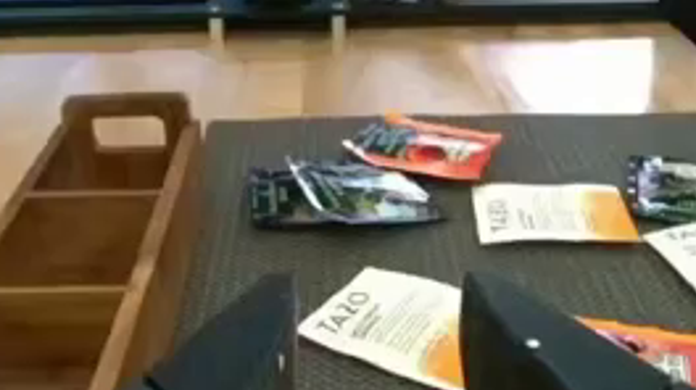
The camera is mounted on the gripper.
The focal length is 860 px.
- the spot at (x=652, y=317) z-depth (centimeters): 39.1
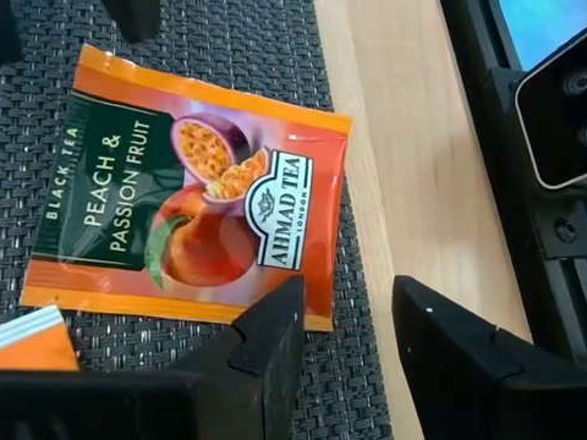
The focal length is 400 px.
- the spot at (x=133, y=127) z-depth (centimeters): 11.8
